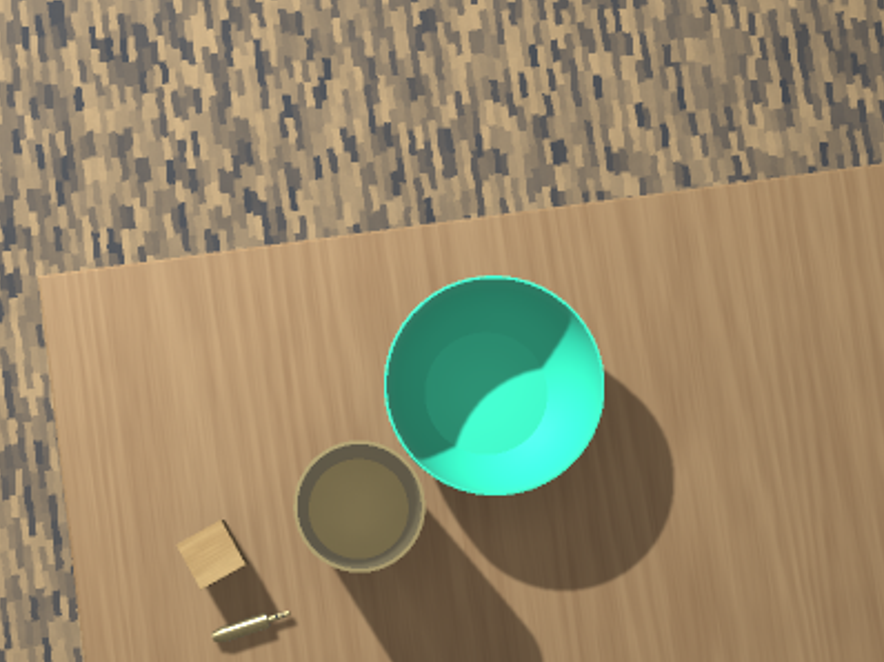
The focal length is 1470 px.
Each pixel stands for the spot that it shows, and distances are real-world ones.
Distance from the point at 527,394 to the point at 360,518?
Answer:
13 cm.
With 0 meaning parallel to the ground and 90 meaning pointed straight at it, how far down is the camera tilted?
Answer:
81 degrees.
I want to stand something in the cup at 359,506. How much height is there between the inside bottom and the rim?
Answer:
8 cm.
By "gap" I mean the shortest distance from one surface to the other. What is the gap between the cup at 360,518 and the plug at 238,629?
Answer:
4 cm.
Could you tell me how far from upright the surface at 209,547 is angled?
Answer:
90 degrees.
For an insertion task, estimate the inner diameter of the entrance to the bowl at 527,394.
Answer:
12 cm.
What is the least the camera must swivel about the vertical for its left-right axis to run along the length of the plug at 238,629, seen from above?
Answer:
18 degrees.
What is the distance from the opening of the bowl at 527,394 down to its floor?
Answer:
5 cm.
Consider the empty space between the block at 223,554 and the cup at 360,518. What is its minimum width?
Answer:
4 cm.
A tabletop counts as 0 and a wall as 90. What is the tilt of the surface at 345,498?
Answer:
0 degrees.
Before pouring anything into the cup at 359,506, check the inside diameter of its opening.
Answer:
7 cm.
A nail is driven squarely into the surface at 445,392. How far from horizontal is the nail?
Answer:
90 degrees.
